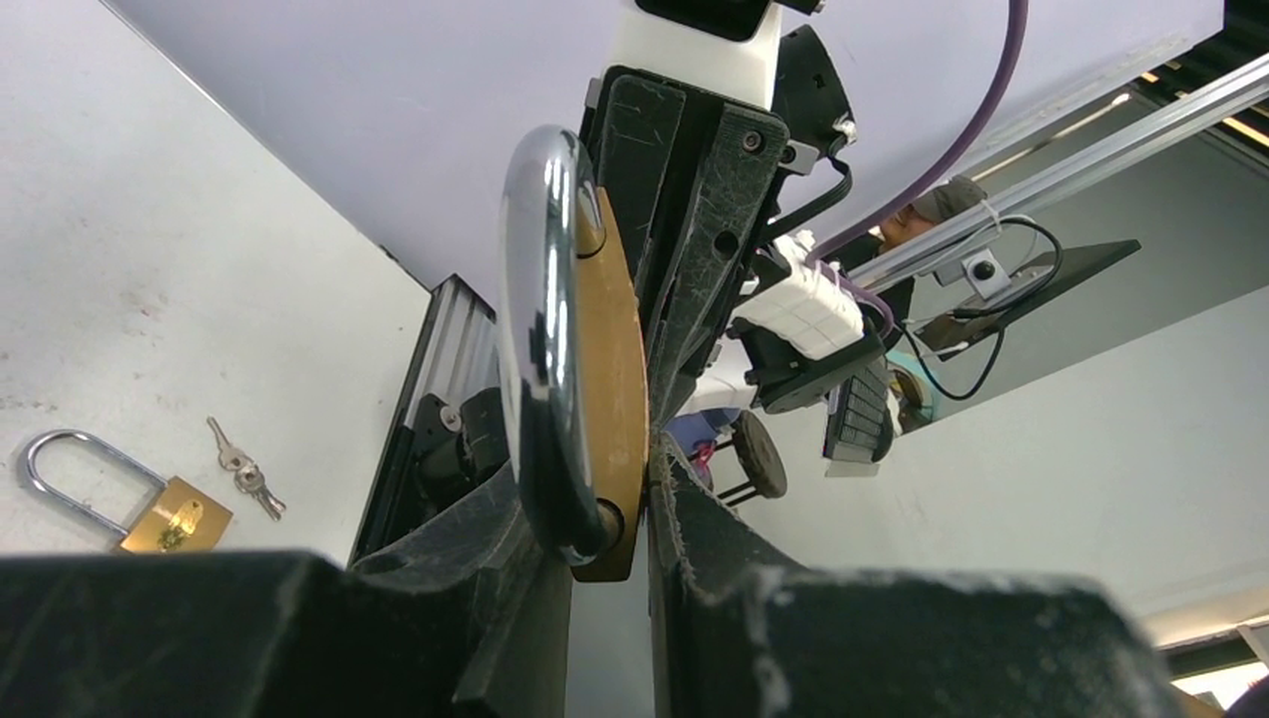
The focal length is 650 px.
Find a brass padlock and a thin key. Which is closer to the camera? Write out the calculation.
Brass padlock: at (183, 522), depth ≈ 40.9 cm
Thin key: at (235, 459), depth ≈ 47.2 cm
Depths: 40.9 < 47.2
Answer: brass padlock
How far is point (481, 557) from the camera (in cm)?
7.6
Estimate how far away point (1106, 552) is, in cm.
225.6
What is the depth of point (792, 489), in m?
2.927
